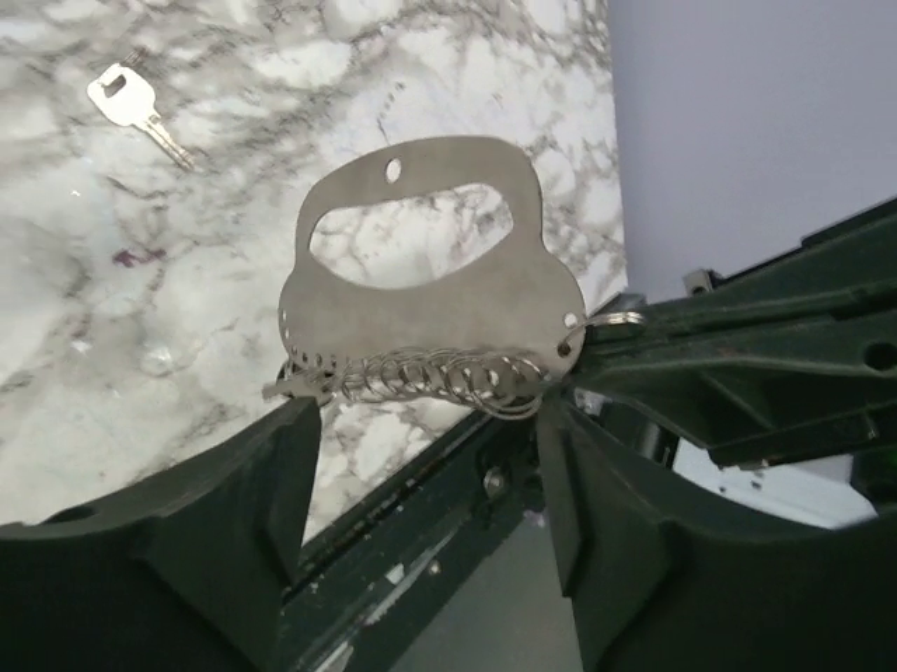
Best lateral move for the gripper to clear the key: right.
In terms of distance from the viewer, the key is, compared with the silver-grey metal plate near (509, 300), farther.
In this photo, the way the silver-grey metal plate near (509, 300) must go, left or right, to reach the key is left.
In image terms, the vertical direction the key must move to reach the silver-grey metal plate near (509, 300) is down.
